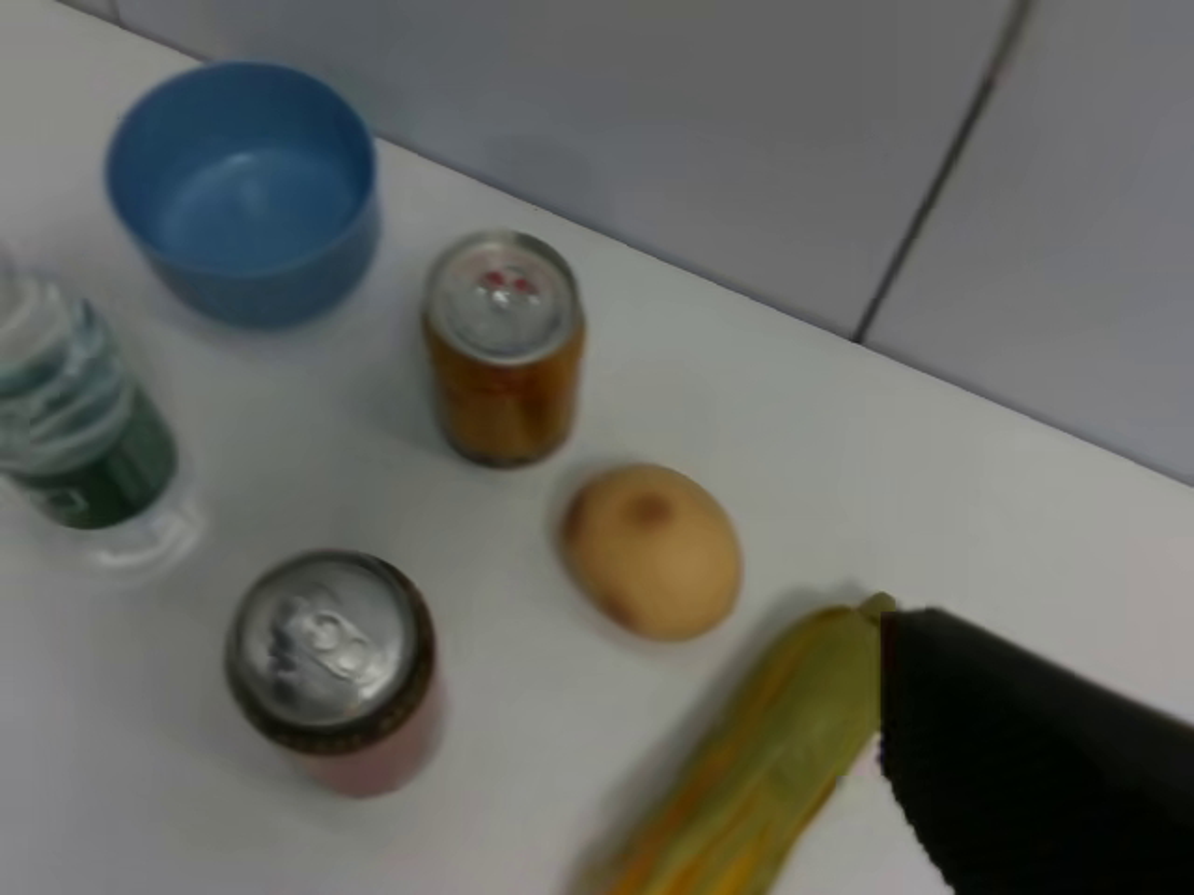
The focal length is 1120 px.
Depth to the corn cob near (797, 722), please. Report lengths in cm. About 37.0 cm from the camera.
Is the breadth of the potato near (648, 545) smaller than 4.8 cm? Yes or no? no
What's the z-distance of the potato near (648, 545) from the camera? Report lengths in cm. Depth: 40.6 cm.
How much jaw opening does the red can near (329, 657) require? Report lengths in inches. I'd estimate 2.3 in.
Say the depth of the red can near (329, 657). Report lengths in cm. Roughly 32.1 cm.
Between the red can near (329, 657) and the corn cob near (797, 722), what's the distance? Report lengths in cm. About 15.4 cm.
